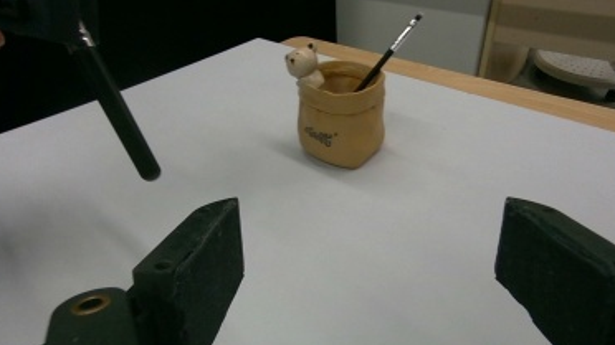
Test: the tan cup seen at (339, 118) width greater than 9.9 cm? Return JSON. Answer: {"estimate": false}
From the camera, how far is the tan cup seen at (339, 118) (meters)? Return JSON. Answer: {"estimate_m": 0.304}
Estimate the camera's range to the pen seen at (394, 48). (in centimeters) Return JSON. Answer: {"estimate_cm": 30.6}
